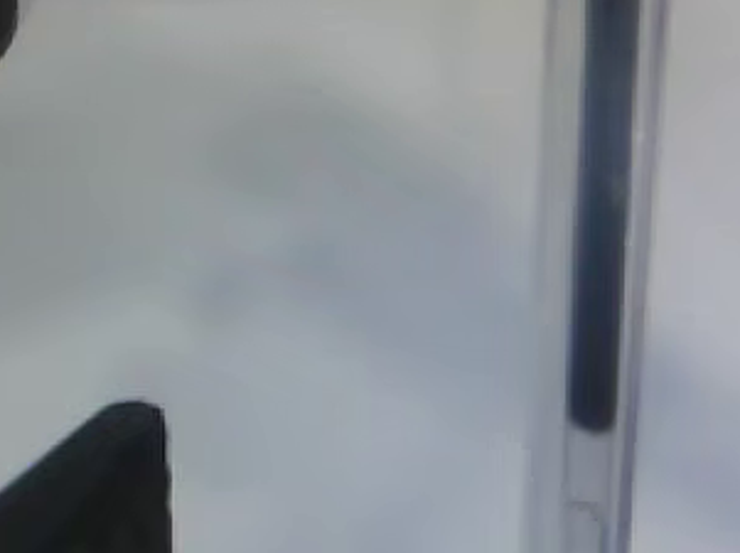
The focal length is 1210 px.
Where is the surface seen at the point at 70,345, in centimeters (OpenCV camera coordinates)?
(-8.3, 1.8, 35.0)

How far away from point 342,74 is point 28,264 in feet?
0.411

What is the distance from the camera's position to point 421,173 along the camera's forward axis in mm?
405

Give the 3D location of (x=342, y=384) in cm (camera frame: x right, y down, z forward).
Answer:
(-0.8, 3.1, 36.1)

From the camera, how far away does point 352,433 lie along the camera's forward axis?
35.3cm

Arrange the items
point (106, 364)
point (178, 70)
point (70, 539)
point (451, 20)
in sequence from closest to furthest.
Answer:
point (70, 539) → point (106, 364) → point (178, 70) → point (451, 20)

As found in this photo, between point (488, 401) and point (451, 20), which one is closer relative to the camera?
point (488, 401)

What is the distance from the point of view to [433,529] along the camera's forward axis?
0.344m

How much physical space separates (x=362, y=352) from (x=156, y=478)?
0.249m

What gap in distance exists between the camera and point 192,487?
33.7 cm

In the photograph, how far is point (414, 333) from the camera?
0.374 m

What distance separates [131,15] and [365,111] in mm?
85

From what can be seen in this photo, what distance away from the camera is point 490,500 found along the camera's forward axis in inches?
13.83

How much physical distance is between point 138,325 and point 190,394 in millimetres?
26

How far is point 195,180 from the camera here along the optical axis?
0.386 m

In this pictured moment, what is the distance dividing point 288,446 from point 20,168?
119mm

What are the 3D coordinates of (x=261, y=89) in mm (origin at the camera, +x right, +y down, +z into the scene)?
(-37, -63, 410)

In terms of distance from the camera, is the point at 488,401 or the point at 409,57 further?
the point at 409,57

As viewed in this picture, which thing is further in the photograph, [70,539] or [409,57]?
[409,57]

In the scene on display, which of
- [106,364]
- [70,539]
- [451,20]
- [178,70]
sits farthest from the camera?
[451,20]

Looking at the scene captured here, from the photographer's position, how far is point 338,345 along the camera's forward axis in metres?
0.367

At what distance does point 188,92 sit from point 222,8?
0.133ft

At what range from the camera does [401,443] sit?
35.5 centimetres
